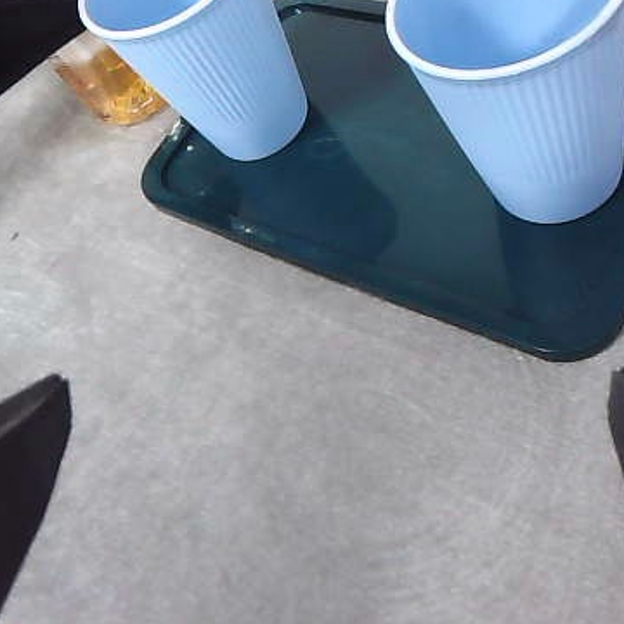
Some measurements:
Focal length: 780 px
Fingertips: closer than 0.5m to the tray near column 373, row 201? Write 1 for yes and 0 for no.
1
